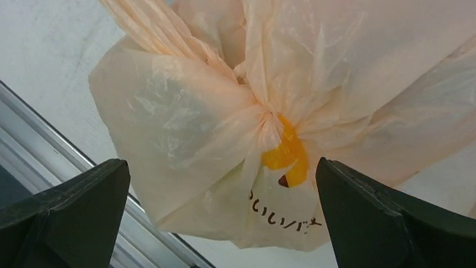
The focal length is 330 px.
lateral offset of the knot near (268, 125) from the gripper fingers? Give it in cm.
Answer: 2.8 centimeters to the right
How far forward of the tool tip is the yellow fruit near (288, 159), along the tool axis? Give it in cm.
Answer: 2.0 centimeters
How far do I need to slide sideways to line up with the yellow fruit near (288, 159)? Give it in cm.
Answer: 3.9 centimeters to the right
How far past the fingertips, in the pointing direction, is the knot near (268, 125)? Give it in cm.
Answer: 3.4 centimeters
